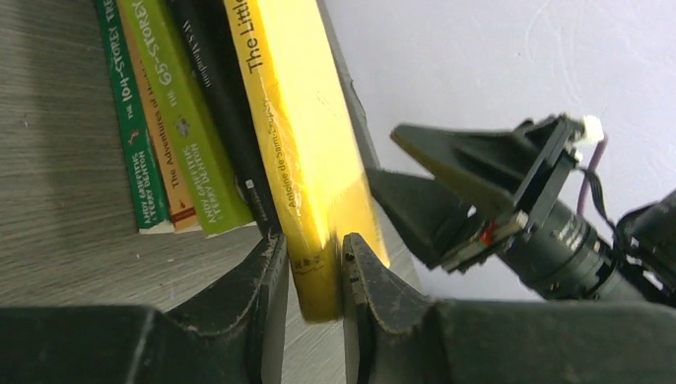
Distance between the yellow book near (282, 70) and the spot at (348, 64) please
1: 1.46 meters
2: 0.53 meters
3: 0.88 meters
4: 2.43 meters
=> 2
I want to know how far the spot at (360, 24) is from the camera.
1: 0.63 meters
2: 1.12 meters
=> 1
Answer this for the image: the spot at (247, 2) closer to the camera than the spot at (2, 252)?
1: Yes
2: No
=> 1
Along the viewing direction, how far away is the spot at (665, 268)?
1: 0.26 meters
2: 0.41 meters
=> 1
